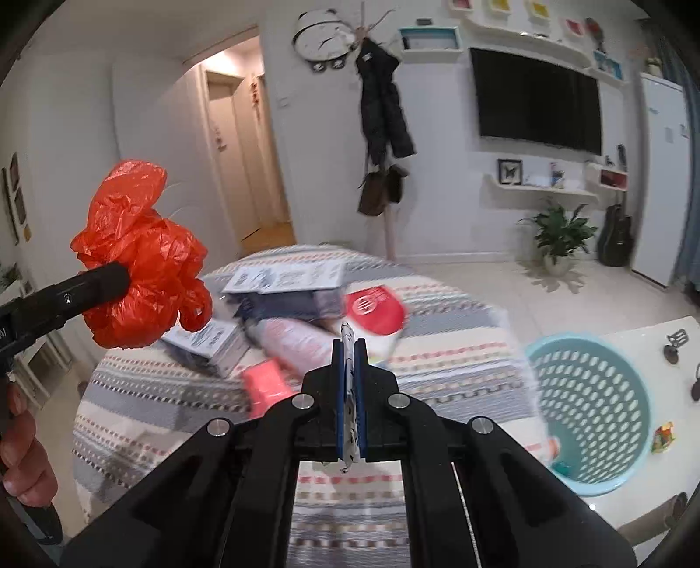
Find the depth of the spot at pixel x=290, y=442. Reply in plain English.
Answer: The camera is separated from the spot at pixel x=290, y=442 by 6.9 centimetres.
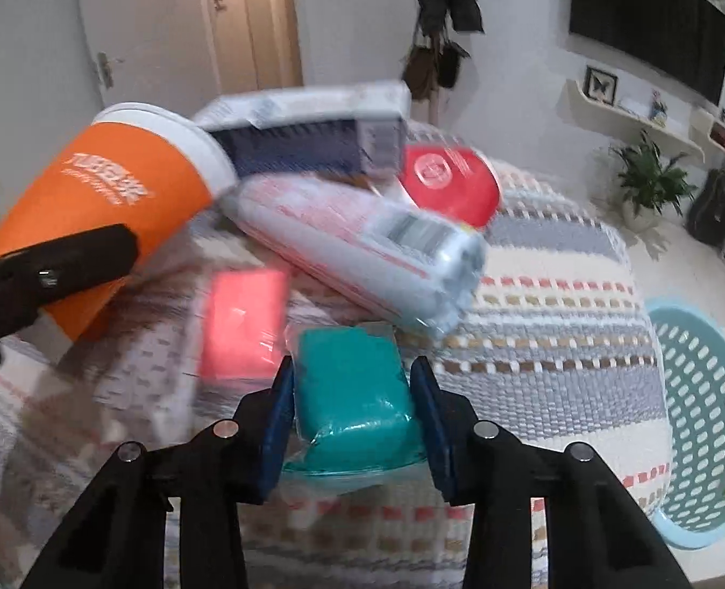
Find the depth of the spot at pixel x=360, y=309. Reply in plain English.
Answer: The camera is separated from the spot at pixel x=360, y=309 by 16.9 centimetres.
